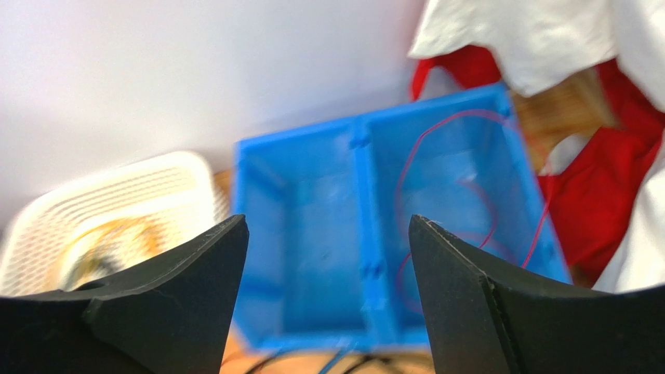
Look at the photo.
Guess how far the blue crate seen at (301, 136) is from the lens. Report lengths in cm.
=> Estimated at 39.0 cm.
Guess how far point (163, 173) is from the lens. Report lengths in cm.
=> Estimated at 49.4 cm.
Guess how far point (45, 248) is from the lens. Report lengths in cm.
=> Estimated at 53.8 cm.
